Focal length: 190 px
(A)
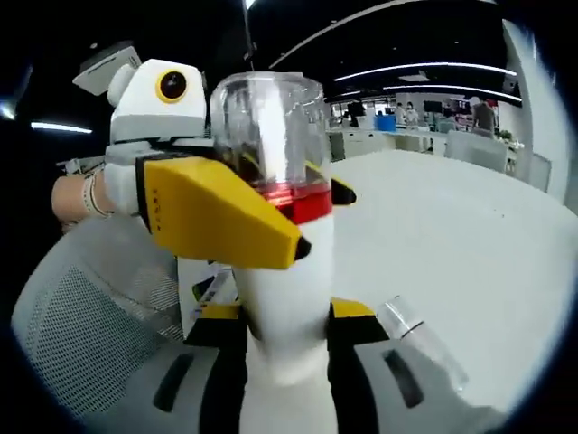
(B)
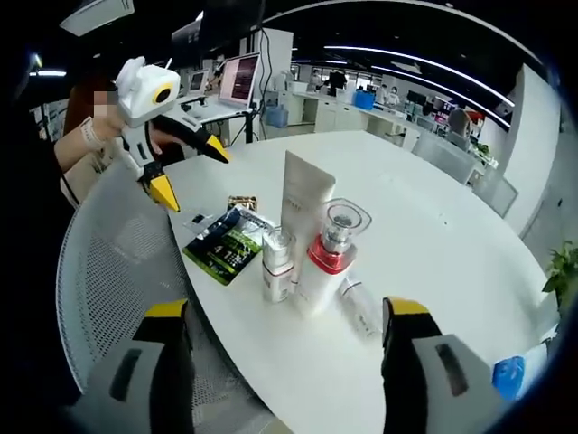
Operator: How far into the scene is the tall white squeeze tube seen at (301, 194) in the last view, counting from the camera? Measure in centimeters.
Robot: About 16.7 cm.
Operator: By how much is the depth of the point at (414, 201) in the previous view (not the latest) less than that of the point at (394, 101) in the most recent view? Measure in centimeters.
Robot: 374.0 cm.
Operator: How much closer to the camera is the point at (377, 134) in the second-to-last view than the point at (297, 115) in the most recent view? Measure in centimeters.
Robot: 116.8 cm.
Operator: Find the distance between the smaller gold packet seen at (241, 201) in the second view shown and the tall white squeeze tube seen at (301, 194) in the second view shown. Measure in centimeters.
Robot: About 26.8 cm.
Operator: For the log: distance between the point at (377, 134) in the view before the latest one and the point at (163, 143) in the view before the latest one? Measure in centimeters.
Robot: About 278.6 cm.
